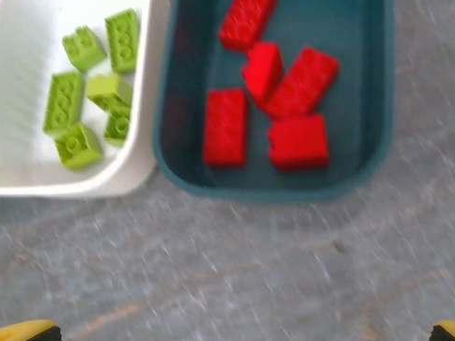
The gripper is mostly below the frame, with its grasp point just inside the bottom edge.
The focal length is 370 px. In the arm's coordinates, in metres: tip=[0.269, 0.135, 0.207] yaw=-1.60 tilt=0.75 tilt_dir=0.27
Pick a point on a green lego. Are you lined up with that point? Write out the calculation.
Green lego: pixel (122, 24)
Spot straight below the gripper: (313, 309)
Offset right in the image ≈ -0.172 m
Offset up in the image ≈ 0.273 m
Image right, in the arm's axes = (cos(yaw), sin(yaw)) = (cos(-1.60), sin(-1.60)) = (-0.029, -1.000)
Image up, in the arm's axes = (-sin(yaw), cos(yaw)) = (1.000, -0.029)
Move = offset right × image right + offset up × image up = -0.172 × (-0.029, -1.000) + 0.273 × (1.000, -0.029) = (0.278, 0.164) m
Target = tip + move = (0.269, 0.135) + (0.278, 0.164) = (0.547, 0.299) m
Distance to move = √(0.278² + 0.164²) = 0.323 m
Lined up (within 0.02 m)? 0.323 ≥ 0.02, so no
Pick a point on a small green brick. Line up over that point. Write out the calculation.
Small green brick: pixel (79, 147)
Spot straight below the gripper: (313, 309)
Offset right in the image ≈ -0.199 m
Offset up in the image ≈ 0.142 m
Image right, in the arm's axes = (cos(yaw), sin(yaw)) = (cos(-1.60), sin(-1.60)) = (-0.029, -1.000)
Image up, in the arm's axes = (-sin(yaw), cos(yaw)) = (1.000, -0.029)
Move = offset right × image right + offset up × image up = -0.199 × (-0.029, -1.000) + 0.142 × (1.000, -0.029) = (0.148, 0.195) m
Target = tip + move = (0.269, 0.135) + (0.148, 0.195) = (0.417, 0.330) m
Distance to move = √(0.148² + 0.195²) = 0.245 m
Lined up to begin with (within 0.02 m)? 0.245 ≥ 0.02, so no
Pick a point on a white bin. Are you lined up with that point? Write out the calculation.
White bin: pixel (11, 160)
Spot straight below the gripper: (313, 309)
Offset right in the image ≈ -0.267 m
Offset up in the image ≈ 0.133 m
Image right, in the arm's axes = (cos(yaw), sin(yaw)) = (cos(-1.60), sin(-1.60)) = (-0.029, -1.000)
Image up, in the arm's axes = (-sin(yaw), cos(yaw)) = (1.000, -0.029)
Move = offset right × image right + offset up × image up = -0.267 × (-0.029, -1.000) + 0.133 × (1.000, -0.029) = (0.141, 0.263) m
Target = tip + move = (0.269, 0.135) + (0.141, 0.263) = (0.410, 0.398) m
Distance to move = √(0.141² + 0.263²) = 0.298 m
Lined up (within 0.02 m)? 0.298 ≥ 0.02, so no
